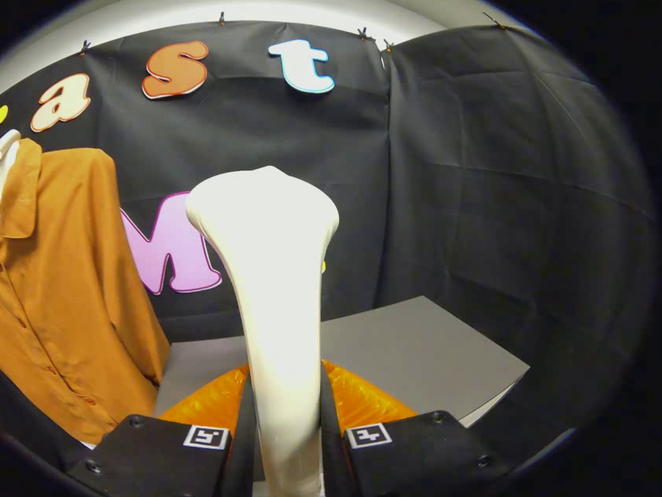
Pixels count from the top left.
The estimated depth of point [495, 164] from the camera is 629 millimetres.
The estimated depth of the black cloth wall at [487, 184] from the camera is 663 millimetres.
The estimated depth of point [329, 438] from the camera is 65 millimetres.
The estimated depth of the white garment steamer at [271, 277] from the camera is 113 millimetres.
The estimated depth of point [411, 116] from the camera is 780 millimetres.
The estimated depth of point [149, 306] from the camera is 290 millimetres.
